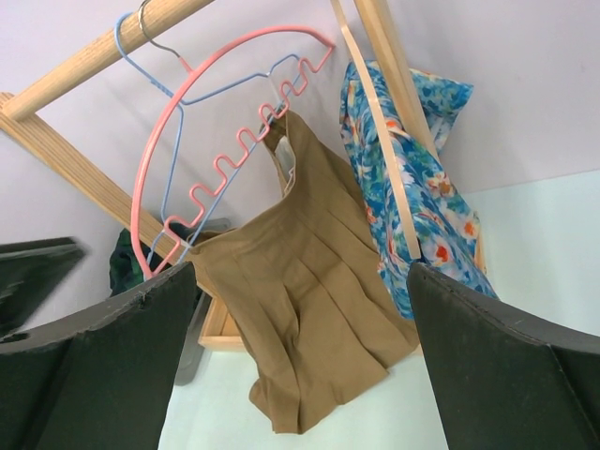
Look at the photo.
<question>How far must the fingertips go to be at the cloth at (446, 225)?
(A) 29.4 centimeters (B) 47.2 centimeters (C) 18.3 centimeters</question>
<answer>C</answer>
